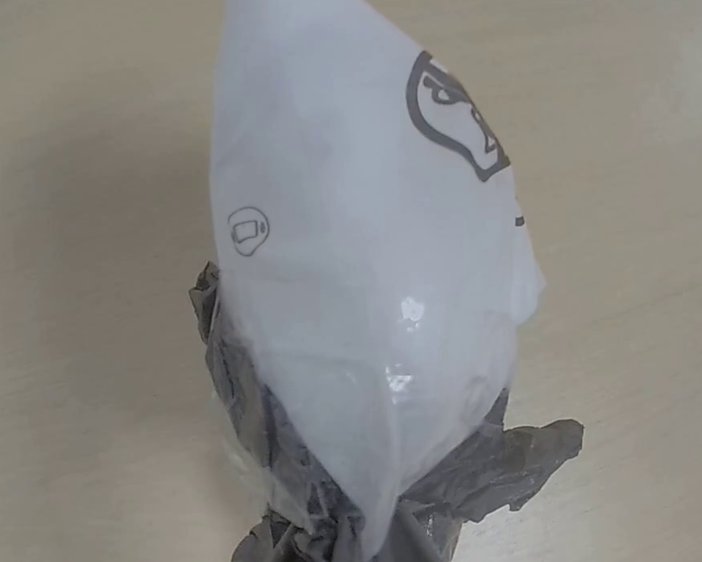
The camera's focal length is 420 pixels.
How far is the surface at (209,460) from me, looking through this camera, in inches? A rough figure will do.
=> 6 inches
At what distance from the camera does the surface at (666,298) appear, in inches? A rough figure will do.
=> 7 inches
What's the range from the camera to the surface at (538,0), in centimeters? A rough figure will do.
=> 22 centimeters
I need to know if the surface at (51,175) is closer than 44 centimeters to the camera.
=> Yep
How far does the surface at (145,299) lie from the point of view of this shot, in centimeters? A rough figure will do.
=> 18 centimeters
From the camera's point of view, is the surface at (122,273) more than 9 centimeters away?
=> Yep
